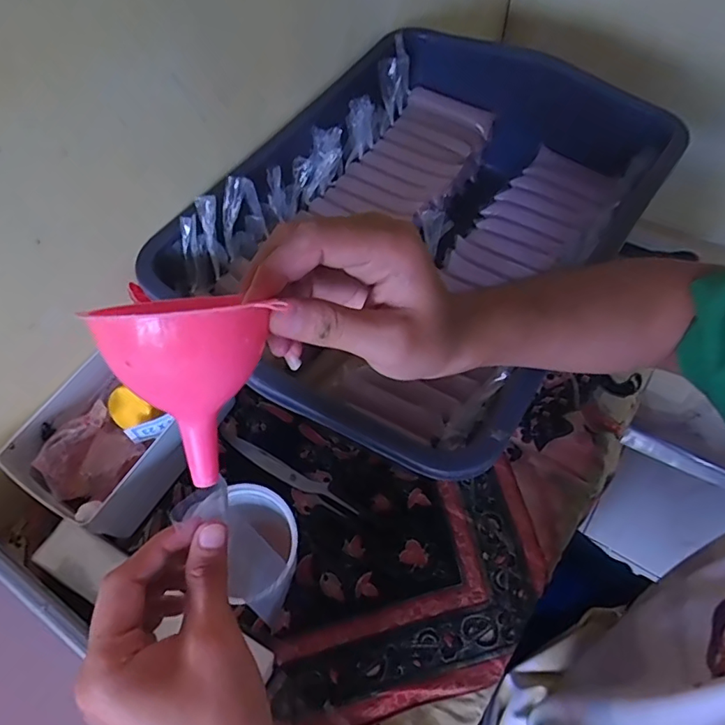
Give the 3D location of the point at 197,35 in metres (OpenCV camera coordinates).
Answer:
(-0.142, -0.281, 0.446)

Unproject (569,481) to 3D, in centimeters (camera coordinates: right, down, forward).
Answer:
(19.6, 11.3, 49.9)

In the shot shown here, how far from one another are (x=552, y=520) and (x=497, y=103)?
0.491m

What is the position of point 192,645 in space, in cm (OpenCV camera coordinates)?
(-7.3, 12.2, 21.6)

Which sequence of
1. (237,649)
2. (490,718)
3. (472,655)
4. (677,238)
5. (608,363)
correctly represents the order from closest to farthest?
(237,649)
(608,363)
(472,655)
(490,718)
(677,238)

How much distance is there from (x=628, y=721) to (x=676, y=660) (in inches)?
1.60

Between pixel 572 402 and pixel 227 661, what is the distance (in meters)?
0.436

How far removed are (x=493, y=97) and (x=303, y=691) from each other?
663 mm

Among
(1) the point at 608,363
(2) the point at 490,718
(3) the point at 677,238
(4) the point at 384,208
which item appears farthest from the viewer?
(3) the point at 677,238

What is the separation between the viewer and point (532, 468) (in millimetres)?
508

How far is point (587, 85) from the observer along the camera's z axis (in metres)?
0.557

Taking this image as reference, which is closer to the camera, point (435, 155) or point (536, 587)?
point (536, 587)

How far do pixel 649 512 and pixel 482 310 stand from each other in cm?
109.5

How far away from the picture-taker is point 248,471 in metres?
0.507

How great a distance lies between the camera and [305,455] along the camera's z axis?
518mm

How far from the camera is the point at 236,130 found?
52.1cm

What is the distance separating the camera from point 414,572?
462 millimetres

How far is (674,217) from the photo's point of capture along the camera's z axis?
3.559 feet

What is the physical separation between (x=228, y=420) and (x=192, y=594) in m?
0.315

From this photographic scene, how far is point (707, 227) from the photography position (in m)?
1.114

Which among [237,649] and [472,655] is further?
[472,655]

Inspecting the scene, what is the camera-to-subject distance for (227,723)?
0.207 metres

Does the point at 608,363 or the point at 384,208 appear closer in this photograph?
the point at 608,363
